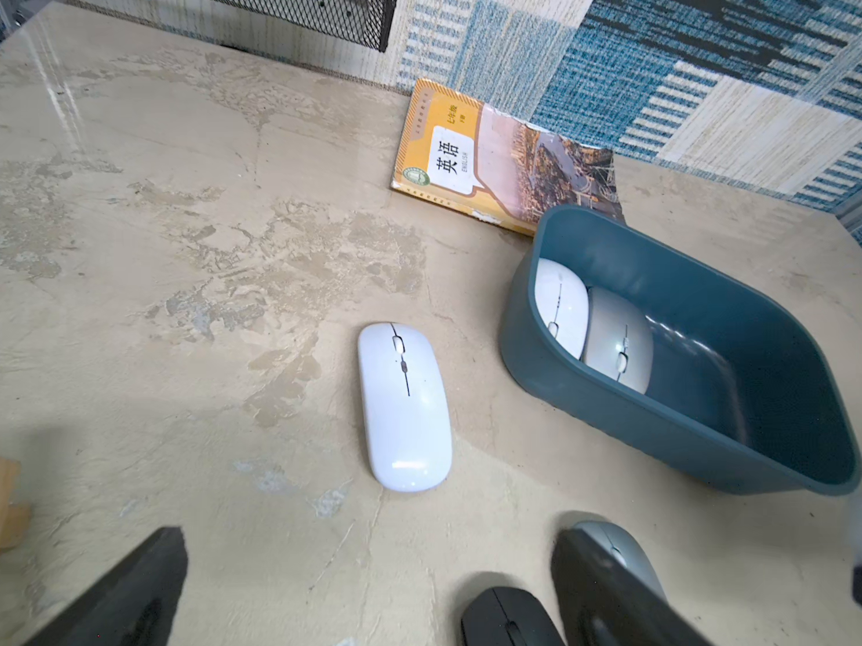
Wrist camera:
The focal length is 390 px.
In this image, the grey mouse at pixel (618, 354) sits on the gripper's right.
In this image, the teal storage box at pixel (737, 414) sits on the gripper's right.
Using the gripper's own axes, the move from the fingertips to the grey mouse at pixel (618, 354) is 19 cm right, 7 cm down and 20 cm forward.
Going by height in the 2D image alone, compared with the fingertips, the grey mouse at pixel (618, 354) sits higher.
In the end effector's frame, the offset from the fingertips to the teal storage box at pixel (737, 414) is 32 cm right, 13 cm down and 21 cm forward.
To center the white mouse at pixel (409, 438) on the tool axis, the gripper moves 2 cm right and 7 cm down.
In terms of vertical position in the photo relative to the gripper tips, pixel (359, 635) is further down.
